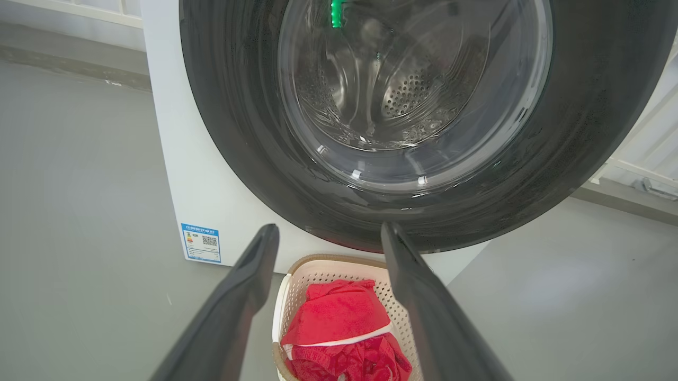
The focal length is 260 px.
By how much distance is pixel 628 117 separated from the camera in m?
0.268

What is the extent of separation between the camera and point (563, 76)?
301 millimetres

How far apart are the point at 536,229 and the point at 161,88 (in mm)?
1294

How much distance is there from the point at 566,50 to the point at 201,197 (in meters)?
0.552

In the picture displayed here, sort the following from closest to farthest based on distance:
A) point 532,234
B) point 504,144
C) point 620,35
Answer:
point 620,35 → point 504,144 → point 532,234

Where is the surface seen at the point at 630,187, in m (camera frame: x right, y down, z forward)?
(1.833, 0.010, 1.551)

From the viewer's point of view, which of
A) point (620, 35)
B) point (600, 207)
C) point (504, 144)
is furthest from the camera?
point (600, 207)

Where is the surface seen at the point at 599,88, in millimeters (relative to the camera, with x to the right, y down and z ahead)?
(297, -111, 282)

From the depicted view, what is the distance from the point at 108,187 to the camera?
662 millimetres

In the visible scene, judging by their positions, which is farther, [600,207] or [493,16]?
[600,207]

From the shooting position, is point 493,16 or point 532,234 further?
point 532,234

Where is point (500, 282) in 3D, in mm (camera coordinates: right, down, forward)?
(479, 291, 763)

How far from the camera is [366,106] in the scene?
39.6cm

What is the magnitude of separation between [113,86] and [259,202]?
1.129 meters

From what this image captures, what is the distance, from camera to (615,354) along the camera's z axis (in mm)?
650

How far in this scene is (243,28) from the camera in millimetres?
273

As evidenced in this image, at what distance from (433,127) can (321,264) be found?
1.047 ft

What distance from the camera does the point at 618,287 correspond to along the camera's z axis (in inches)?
34.83

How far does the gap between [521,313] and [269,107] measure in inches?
32.24

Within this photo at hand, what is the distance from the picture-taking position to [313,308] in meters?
0.452

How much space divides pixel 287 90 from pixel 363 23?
12.9 centimetres

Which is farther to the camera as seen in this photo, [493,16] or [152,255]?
[152,255]

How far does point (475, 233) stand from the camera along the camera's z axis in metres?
0.389
